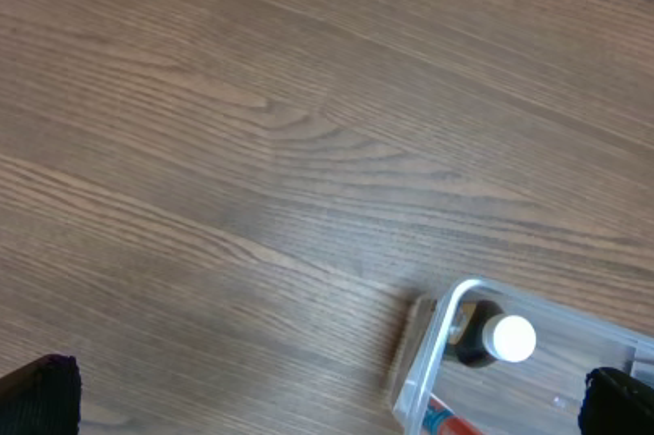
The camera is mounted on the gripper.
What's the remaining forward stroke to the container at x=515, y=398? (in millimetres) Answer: 264 mm
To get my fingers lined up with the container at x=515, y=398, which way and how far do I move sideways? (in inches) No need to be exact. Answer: right: 6 in
